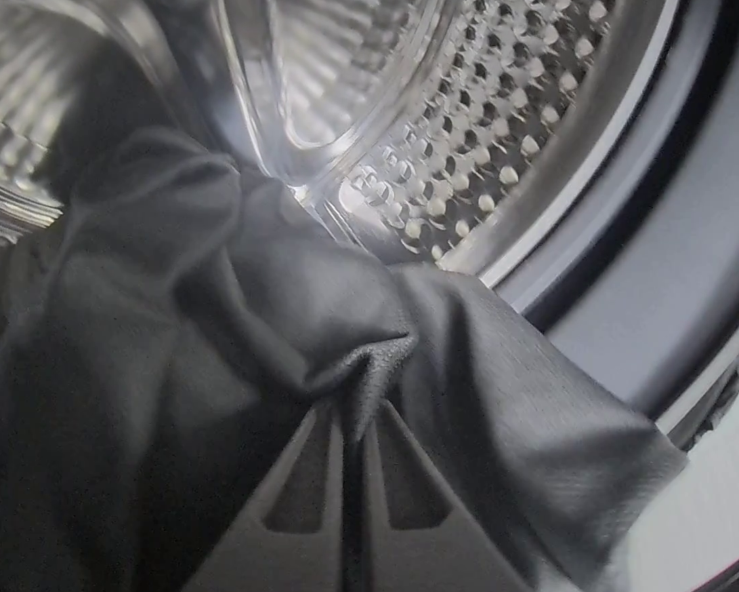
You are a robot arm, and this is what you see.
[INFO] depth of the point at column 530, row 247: 0.135 m
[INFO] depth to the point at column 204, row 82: 0.194 m
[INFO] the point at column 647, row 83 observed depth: 0.096 m
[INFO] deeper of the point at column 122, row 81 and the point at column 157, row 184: the point at column 122, row 81
